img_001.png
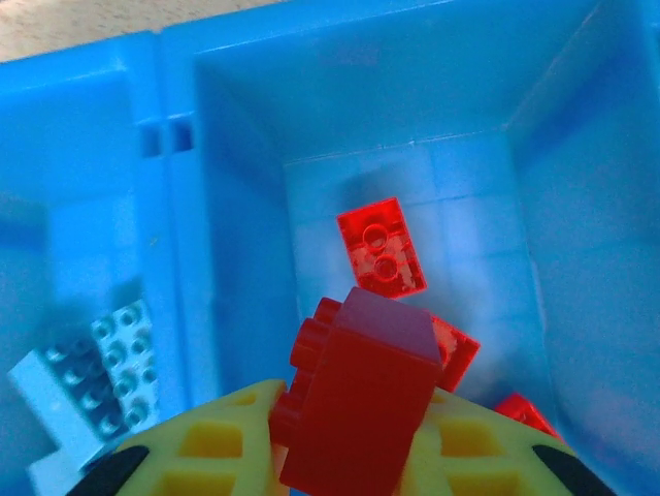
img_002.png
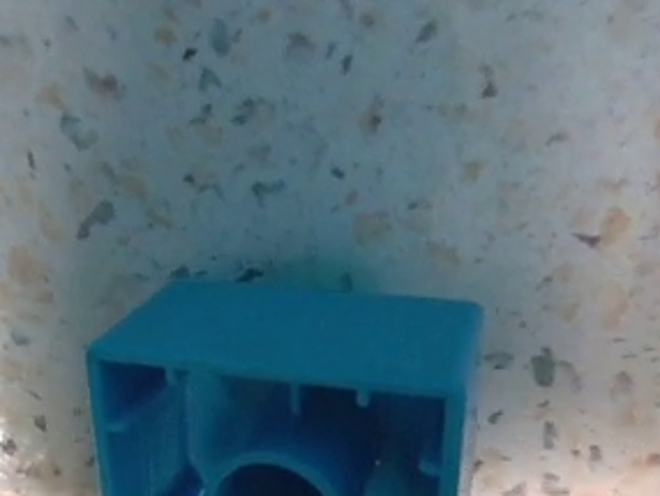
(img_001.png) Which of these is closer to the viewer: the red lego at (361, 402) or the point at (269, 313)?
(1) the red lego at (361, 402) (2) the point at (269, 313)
1
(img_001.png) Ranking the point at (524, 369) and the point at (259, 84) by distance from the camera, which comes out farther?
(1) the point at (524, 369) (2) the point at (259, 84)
1
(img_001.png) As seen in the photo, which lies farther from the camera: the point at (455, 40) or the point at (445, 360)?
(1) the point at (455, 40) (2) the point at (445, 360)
2
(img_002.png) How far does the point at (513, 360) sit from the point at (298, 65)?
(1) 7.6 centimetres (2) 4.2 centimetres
2
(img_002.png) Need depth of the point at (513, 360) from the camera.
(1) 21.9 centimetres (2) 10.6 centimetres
2
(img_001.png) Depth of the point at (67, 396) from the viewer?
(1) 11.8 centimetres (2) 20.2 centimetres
2
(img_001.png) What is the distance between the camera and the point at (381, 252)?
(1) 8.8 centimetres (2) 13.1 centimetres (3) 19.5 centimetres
3
